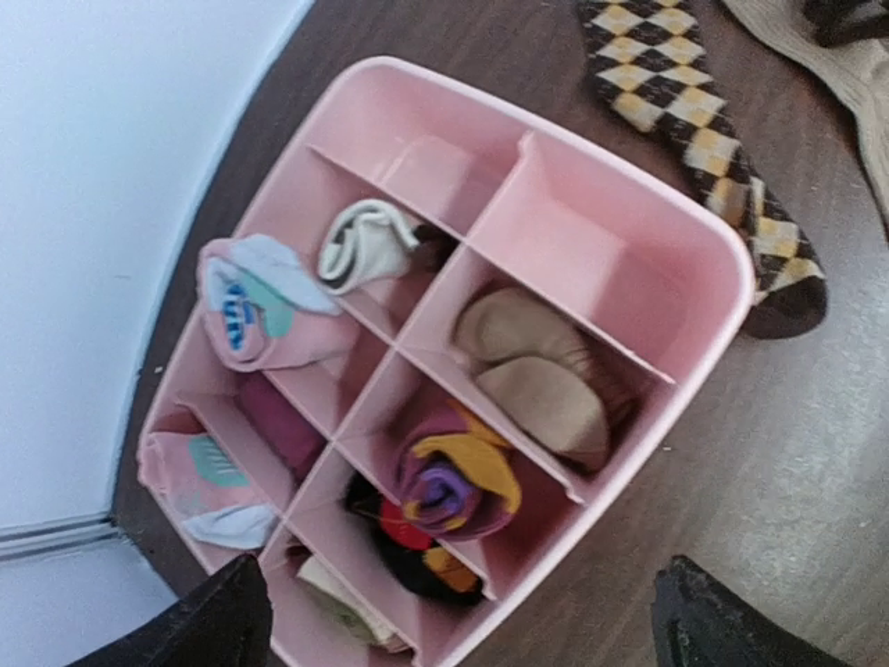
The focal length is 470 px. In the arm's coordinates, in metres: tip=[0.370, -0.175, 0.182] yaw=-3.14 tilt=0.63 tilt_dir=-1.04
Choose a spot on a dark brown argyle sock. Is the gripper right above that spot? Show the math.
Dark brown argyle sock: at (646, 66)
Spot straight below the gripper: (567, 473)
Error right in the image ≈ 0.066 m
Error up in the image ≈ 0.243 m
Image right, in the arm's axes = (cos(yaw), sin(yaw)) = (cos(-3.14), sin(-3.14)) = (-1.000, -0.002)
Image up, in the arm's axes = (-sin(yaw), cos(yaw)) = (0.002, -1.000)
Move = error right × image right + error up × image up = 0.066 × (-1.000, -0.002) + 0.243 × (0.002, -1.000) = (-0.066, -0.243) m
New position = tip + move = (0.370, -0.175) + (-0.066, -0.243) = (0.304, -0.418) m
Length of the move = √((-0.066)² + (-0.243)²) = 0.252 m
Lined up (within 0.02 m)? 0.252 ≥ 0.02, so no
